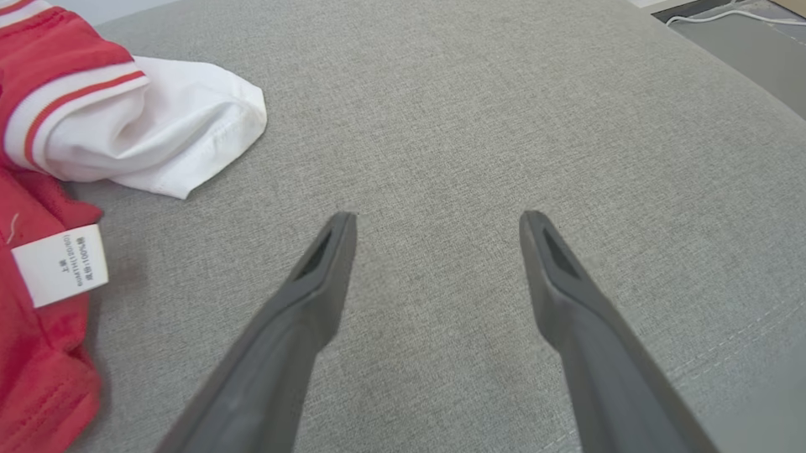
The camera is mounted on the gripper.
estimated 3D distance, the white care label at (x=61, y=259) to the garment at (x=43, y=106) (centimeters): 6.6
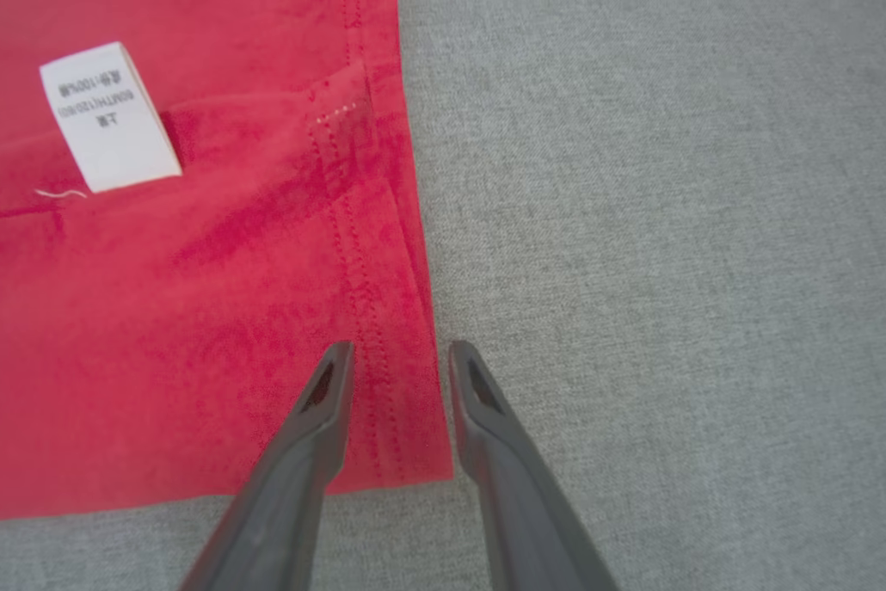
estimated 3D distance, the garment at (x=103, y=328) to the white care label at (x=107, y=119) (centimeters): 5.6
